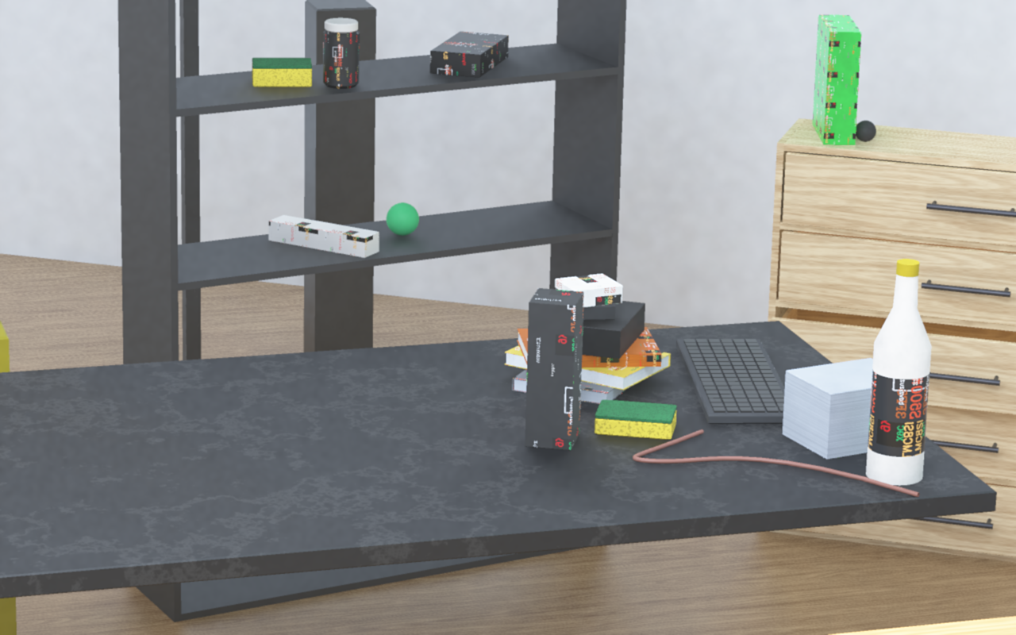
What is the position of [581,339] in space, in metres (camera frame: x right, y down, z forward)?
(0.101, 0.030, 4.132)

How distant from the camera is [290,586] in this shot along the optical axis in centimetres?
535.6

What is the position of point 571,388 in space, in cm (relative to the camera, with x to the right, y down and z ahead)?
(8.6, 9.7, 409.2)

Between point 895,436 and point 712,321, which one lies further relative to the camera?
point 712,321

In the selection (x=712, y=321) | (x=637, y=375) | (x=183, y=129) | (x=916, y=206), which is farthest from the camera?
(x=712, y=321)

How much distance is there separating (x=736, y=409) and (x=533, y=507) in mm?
471

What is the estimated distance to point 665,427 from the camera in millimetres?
4164

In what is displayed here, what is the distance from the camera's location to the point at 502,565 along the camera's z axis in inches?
216.94

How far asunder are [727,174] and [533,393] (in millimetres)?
2796

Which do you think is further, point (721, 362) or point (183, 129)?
point (183, 129)

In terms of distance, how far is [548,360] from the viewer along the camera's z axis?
13.409ft

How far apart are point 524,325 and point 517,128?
457 millimetres

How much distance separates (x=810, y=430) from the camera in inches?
162.83

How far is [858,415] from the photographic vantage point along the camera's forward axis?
13.493ft

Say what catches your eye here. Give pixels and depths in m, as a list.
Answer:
- bottle (899,387): 3.977 m

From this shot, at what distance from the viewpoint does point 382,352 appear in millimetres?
4523

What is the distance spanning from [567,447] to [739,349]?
50.1cm

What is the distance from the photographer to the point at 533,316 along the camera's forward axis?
4073mm
